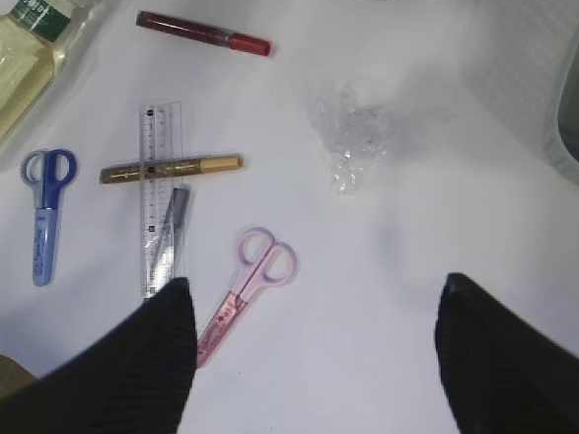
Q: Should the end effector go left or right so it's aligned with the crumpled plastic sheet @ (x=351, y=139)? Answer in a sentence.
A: From the hand's current position, the crumpled plastic sheet @ (x=351, y=139) is to the right.
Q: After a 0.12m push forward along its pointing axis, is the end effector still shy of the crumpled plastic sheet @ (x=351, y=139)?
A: yes
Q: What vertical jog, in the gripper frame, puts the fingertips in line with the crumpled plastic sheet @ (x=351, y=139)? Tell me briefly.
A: Go 0.053m down.
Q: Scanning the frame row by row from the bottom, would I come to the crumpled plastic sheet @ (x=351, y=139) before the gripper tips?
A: No.
